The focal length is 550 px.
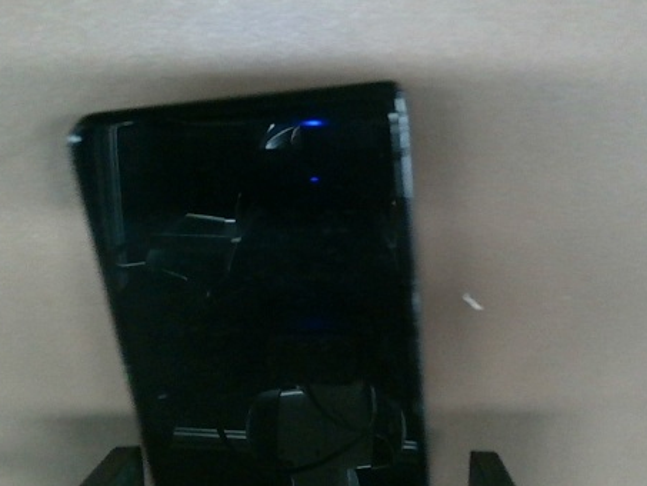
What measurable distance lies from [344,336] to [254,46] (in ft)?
0.224

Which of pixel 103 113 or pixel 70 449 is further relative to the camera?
pixel 70 449

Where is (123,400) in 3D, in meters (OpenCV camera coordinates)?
(-0.053, 0.042, 0.149)

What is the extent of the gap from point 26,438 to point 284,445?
0.073 metres

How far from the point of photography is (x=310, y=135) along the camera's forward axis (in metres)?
0.117

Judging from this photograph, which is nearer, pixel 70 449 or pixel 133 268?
pixel 133 268

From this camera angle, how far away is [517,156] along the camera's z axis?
0.130 m

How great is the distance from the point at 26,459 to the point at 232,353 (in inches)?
2.89

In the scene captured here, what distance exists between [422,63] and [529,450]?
11.1cm

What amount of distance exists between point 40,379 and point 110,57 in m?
0.084

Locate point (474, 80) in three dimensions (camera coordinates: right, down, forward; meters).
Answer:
(0.034, -0.037, 0.125)

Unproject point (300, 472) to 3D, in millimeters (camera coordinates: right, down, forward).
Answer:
(-6, 58, 139)

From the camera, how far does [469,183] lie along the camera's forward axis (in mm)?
132

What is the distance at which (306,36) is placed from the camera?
0.402 ft

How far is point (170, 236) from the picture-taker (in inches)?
4.86

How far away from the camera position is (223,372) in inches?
5.20

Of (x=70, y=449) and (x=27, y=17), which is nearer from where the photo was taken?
(x=27, y=17)

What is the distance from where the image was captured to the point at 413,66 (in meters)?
0.124

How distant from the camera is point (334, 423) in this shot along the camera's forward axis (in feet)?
0.443

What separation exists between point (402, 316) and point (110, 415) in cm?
8.4

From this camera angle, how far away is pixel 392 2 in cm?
12.0
